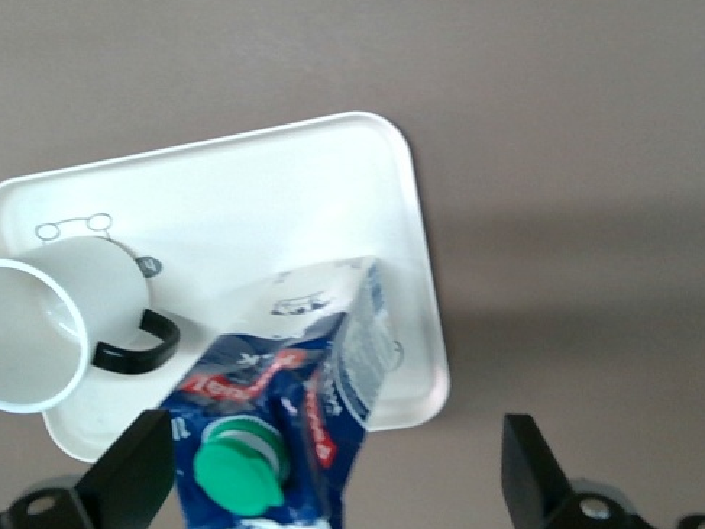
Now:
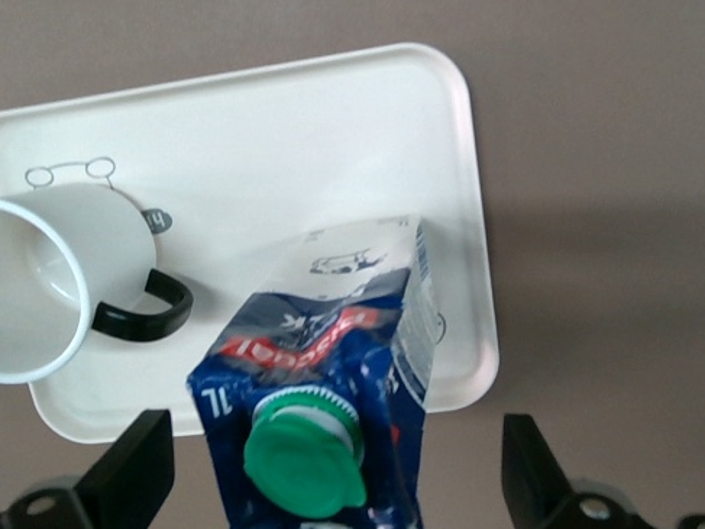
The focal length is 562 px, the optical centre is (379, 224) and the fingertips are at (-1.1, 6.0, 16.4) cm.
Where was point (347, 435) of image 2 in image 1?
[272, 453]
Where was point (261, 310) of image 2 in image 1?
[222, 350]
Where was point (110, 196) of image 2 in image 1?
[108, 248]
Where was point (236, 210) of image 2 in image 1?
[216, 256]
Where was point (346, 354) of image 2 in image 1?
[273, 389]
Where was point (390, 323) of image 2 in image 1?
[312, 363]
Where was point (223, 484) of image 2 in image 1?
[181, 491]
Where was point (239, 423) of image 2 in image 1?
[193, 444]
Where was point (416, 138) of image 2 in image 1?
[367, 190]
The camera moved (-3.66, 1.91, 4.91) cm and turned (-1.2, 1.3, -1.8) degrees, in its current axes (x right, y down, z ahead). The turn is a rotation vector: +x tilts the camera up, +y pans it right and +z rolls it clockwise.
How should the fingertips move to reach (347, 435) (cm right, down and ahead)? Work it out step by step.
Match in image 1: (272, 453)
Lens distortion: small
Without the rotation = (272, 453) rotated by (1.2, -1.3, 1.8) degrees = (253, 437)
Disparity in x = 253 - 347 = -94 px
Pixels from centre = 253 - 379 = -126 px
Depth = (focal length × move right - pixels from centre × move ahead) / disparity = (562 × (-3.66) - (-126) × 4.91) / (-94) = (-2056.92 - (-618.66)) / (-94) = -1438.26 / (-94) = 15.3 cm
Right of the camera = (x - centre x) × depth / focal length = (347 - 379) × 15.3 / 562 = -0.9 cm
Down from the camera = (y - centre y) × depth / focal length = (435 - 224) × 15.3 / 562 = 5.7 cm
From the fingertips = (right, down, depth) - fingertips = (-0.9, 5.7, 15.3) - (-1.1, 6.0, 16.4) = (0.2, -0.3, -1.1) cm
Between the fingers? yes
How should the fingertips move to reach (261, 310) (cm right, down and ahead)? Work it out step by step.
Match in image 1: (222, 350)
Lens distortion: small
Without the rotation = (222, 350) rotated by (1.2, -1.3, 1.8) degrees = (205, 333)
Disparity in x = 205 - 261 = -56 px
Pixels from centre = 205 - 379 = -174 px
Depth = (focal length × move right - pixels from centre × move ahead) / disparity = (562 × (-3.66) - (-174) × 4.91) / (-56) = (-2056.92 - (-854.34)) / (-56) = -1202.58 / (-56) = 21.5 cm
Right of the camera = (x - centre x) × depth / focal length = (261 - 379) × 21.5 / 562 = -4.5 cm
Down from the camera = (y - centre y) × depth / focal length = (310 - 224) × 21.5 / 562 = 3.3 cm
From the fingertips = (right, down, depth) - fingertips = (-4.5, 3.3, 21.5) - (-1.1, 6.0, 16.4) = (-3.4, -2.7, 5.1) cm
Between the fingers? no
